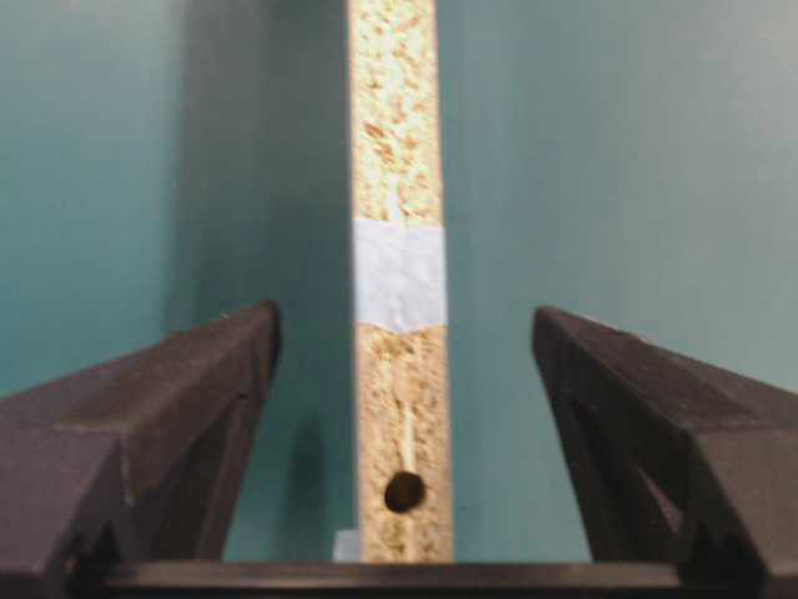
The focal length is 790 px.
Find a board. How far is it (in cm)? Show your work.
Pixel: (400, 189)
Opposite edges: (354, 282), (445, 279)
Apparent size = √((445 − 354)² + (282 − 279)²) = 91 px
Physical size ≈ 1.3 cm
Distance = focal length × physical size ÷ apparent size = 790 × 1.3 ÷ 91 = 11.3 cm
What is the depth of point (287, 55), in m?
0.16
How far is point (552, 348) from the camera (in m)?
0.13
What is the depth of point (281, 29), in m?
0.16
